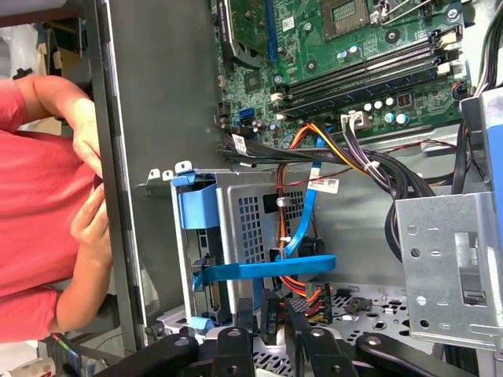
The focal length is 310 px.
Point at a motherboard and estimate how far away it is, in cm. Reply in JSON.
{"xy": [301, 60], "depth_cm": 31.5}
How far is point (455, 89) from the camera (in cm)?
22.9
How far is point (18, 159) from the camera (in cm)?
60.7
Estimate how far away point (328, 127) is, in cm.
27.7
